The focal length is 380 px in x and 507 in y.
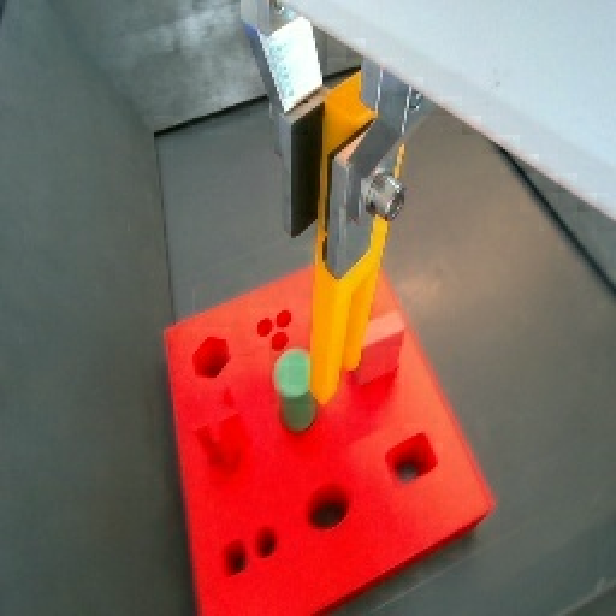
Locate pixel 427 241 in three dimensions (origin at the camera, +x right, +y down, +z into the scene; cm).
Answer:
(16.2, -6.6, 48.2)

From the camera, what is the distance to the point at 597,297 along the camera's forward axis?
428mm

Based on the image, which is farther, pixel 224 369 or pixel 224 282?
pixel 224 282

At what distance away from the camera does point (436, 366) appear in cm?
40.2

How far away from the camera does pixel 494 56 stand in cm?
6.2

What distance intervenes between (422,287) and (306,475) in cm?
23.3

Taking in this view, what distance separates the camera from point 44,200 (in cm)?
39.0

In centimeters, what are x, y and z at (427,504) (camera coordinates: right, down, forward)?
(9.9, 11.4, 29.4)

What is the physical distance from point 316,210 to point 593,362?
0.396 meters

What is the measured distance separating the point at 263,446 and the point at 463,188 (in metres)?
0.390

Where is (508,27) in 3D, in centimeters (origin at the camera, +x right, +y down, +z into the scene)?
(3.3, -3.4, 6.0)

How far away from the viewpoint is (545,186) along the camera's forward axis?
499mm

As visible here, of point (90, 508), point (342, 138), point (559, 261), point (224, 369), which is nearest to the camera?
point (342, 138)

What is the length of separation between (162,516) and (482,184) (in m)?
0.500

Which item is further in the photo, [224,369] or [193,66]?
[193,66]

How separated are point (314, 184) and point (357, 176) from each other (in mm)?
35

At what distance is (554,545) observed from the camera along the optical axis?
319 millimetres

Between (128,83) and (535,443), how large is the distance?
0.670m

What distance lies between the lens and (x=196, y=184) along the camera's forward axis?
1.845 ft

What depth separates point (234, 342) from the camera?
1.223ft

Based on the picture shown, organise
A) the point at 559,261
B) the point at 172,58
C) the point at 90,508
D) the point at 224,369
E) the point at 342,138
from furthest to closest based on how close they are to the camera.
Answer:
1. the point at 172,58
2. the point at 559,261
3. the point at 224,369
4. the point at 90,508
5. the point at 342,138

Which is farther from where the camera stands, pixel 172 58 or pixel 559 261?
pixel 172 58

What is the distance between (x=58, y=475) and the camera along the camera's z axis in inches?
10.95
